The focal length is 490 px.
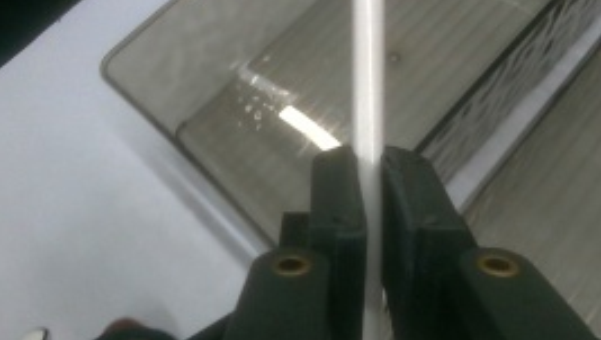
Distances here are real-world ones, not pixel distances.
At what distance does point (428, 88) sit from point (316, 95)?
0.07m

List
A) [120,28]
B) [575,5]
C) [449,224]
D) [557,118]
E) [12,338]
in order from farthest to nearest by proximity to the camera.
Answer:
[120,28], [12,338], [557,118], [575,5], [449,224]

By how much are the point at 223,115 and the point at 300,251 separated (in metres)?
0.24

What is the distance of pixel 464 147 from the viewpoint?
0.23 meters

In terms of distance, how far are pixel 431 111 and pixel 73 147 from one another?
23.1cm

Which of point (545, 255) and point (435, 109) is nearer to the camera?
point (545, 255)

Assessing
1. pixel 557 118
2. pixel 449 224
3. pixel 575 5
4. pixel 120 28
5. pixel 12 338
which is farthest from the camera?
pixel 120 28

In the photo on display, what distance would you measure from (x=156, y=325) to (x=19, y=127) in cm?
18.2

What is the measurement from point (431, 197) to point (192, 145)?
0.791ft

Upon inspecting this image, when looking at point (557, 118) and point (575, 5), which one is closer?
point (575, 5)

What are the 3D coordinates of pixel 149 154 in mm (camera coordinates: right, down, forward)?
(-94, -10, 312)

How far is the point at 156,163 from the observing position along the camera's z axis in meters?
0.31

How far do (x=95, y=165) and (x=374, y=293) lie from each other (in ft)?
0.89

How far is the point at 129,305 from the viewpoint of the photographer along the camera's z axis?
0.27m

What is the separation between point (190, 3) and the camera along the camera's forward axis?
261 millimetres

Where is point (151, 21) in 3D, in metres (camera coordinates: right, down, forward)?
(-0.076, -0.076, 0.251)

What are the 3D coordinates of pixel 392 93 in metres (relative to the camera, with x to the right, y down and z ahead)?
(0.055, -0.045, 0.286)

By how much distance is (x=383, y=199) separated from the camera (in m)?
0.09

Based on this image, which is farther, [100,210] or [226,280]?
[100,210]

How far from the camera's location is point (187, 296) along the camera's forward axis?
0.881 feet

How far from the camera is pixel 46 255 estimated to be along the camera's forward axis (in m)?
0.30

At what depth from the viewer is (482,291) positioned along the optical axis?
0.06m

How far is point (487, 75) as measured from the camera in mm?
195
